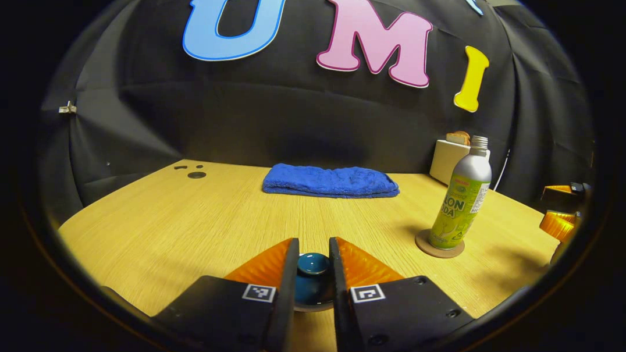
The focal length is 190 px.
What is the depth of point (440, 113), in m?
0.57
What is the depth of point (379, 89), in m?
0.51
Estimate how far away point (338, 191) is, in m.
0.38
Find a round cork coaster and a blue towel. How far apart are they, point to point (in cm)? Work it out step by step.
Round cork coaster: at (438, 253), depth ≈ 18.6 cm
Blue towel: at (347, 183), depth ≈ 42.5 cm
Offset across the image ≈ 12.8 cm
Depth offset = 42.5 - 18.6 = 23.9 cm
Straight-line distance = sqrt(offset across the image^2 + depth offset^2) = sqrt(12.8^2 + 23.9^2) = 27.1 cm
